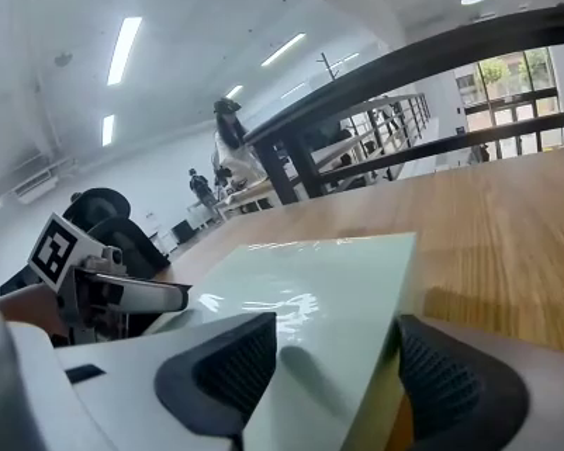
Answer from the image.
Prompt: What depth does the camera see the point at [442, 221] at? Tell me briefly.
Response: About 22 cm.

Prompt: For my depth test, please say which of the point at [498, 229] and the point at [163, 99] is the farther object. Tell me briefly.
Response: the point at [163, 99]

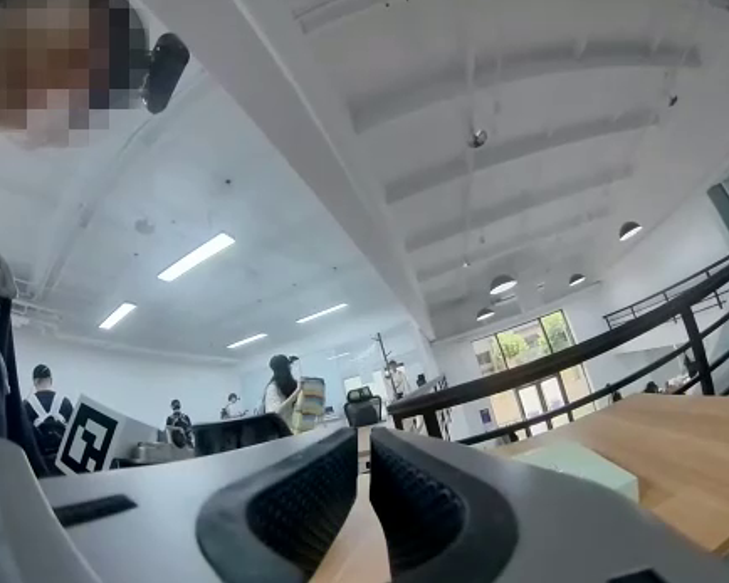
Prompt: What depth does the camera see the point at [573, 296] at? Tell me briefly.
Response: About 662 cm.

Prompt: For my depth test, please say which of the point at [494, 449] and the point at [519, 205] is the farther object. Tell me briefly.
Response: the point at [519, 205]

